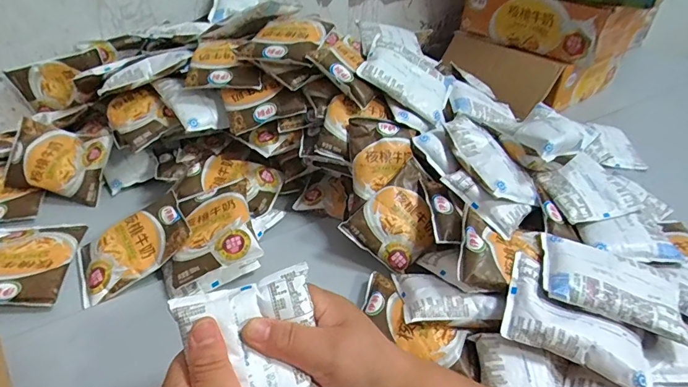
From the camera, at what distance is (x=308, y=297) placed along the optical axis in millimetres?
310

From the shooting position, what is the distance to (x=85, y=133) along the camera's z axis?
605 mm

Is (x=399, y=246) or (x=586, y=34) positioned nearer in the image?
(x=399, y=246)

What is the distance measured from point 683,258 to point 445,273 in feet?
0.820

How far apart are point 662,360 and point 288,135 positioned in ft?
1.520

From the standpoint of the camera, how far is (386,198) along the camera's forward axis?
503mm

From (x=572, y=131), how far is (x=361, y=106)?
0.248 metres

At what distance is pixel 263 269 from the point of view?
1.648 feet

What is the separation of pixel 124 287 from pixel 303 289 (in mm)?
256

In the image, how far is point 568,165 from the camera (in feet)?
1.727

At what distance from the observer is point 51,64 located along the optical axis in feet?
2.068

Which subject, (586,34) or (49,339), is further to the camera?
(586,34)

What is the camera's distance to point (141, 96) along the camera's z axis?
58.6 centimetres

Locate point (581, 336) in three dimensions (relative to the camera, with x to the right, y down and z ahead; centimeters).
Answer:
(20.4, 12.3, 37.0)

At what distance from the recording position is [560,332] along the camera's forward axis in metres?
0.370

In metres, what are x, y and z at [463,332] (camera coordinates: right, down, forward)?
(0.116, 0.135, 0.416)

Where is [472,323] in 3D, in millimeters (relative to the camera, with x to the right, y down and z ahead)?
(124, 125, 413)

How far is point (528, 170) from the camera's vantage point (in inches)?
20.49

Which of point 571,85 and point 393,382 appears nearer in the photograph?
point 393,382

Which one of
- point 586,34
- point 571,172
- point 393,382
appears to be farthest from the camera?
point 586,34

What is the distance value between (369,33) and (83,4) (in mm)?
427

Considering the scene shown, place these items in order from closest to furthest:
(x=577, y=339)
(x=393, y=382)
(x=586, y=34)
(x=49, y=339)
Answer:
(x=393, y=382) < (x=577, y=339) < (x=49, y=339) < (x=586, y=34)

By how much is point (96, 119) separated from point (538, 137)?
1.916 feet
